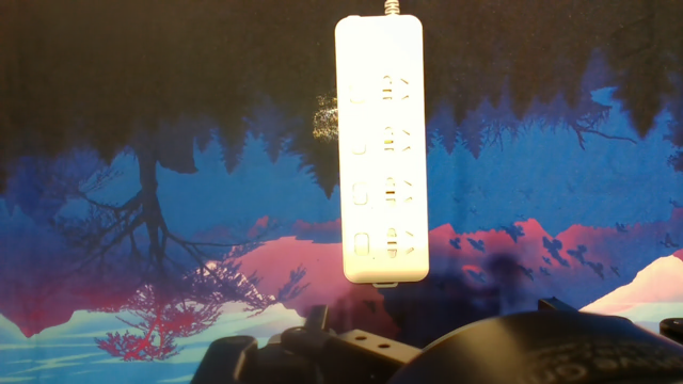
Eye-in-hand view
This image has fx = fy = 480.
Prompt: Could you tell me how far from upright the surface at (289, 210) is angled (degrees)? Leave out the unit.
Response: 90

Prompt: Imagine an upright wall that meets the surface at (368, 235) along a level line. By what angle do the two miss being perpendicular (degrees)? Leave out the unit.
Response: 3

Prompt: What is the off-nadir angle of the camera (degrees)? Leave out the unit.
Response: 2

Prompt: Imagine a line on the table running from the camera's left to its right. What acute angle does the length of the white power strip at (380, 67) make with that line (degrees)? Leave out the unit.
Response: 88

